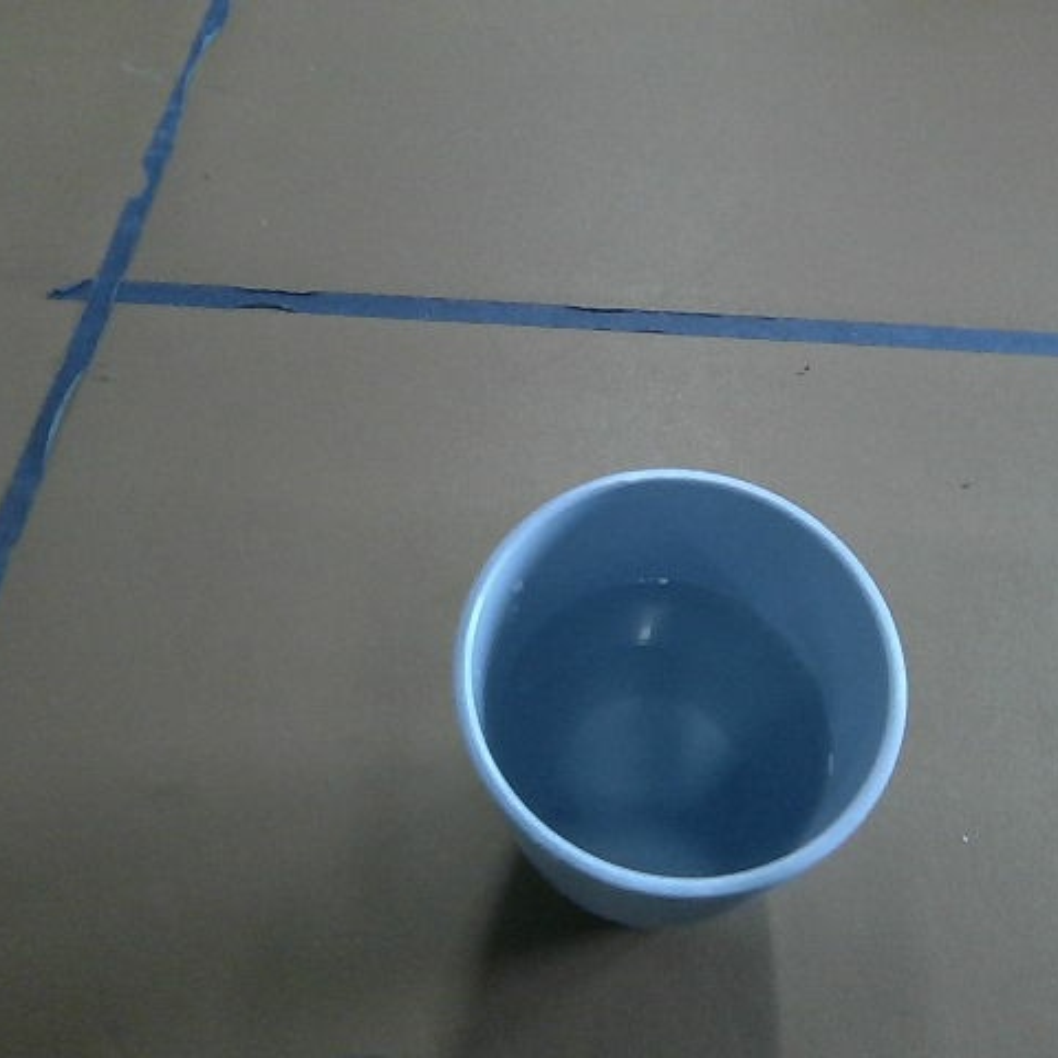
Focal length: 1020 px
I'm curious how wide the cup seen at 682,660 is. Report lengths in mm. Return JSON.
Answer: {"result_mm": 77}
Distance of the cup seen at 682,660 from the lens? Report lengths in mm. Return JSON.
Answer: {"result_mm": 256}
